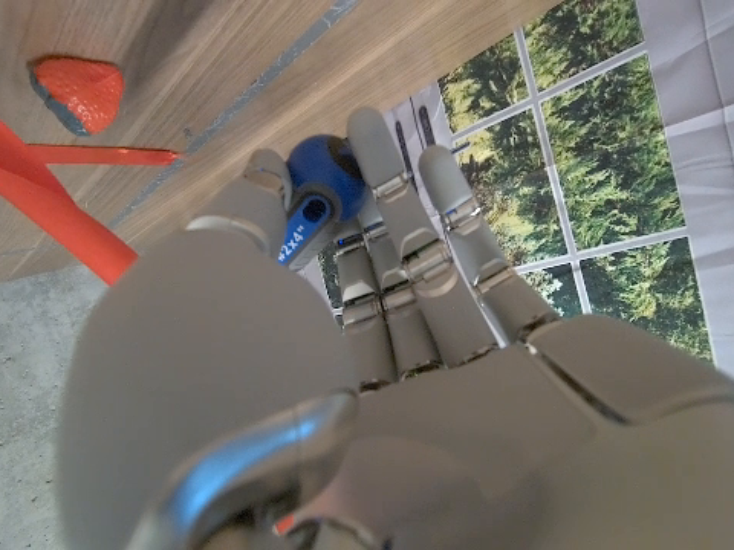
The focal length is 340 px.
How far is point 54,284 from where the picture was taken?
753 mm

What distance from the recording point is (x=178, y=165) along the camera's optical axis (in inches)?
18.12

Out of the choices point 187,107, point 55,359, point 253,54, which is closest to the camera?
point 253,54

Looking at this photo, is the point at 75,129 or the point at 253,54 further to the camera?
the point at 253,54

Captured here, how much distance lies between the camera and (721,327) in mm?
387

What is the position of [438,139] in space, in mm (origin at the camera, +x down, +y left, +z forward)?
(-189, -109, 520)

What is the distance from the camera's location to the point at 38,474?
2.210ft

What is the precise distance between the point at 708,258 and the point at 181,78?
57.1 cm

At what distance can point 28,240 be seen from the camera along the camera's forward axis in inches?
20.47

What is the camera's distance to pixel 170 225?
0.75 metres

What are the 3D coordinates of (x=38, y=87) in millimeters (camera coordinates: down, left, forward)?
(-107, 204, 220)

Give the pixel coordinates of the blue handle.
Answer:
[314, 187]

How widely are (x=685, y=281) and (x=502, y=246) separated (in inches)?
8.35

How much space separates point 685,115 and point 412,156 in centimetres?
33.0

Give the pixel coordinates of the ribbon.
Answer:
(25, 153)

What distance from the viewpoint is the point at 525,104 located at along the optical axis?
0.45 meters

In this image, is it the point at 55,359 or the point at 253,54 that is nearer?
the point at 253,54

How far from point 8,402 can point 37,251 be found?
11.95 inches

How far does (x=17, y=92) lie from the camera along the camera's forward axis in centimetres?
24.2
